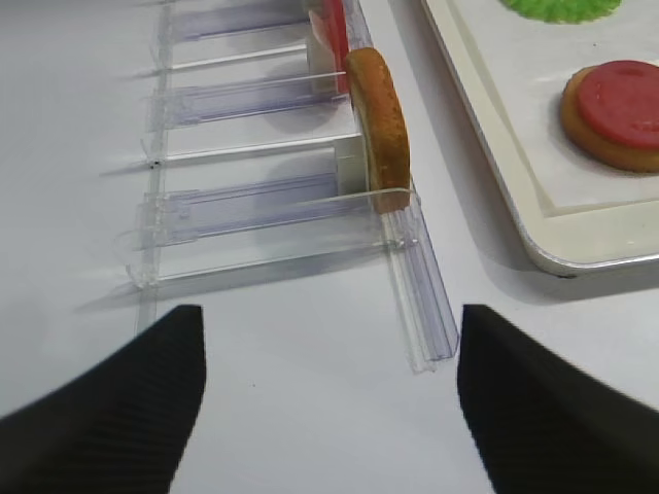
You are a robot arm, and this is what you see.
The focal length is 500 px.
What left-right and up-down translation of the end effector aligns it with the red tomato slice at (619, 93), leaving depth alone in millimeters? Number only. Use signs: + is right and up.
203, 25
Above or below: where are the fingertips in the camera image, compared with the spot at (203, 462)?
above
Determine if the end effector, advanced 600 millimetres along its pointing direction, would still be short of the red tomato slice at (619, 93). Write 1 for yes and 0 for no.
0
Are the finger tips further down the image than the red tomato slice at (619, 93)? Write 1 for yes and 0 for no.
1
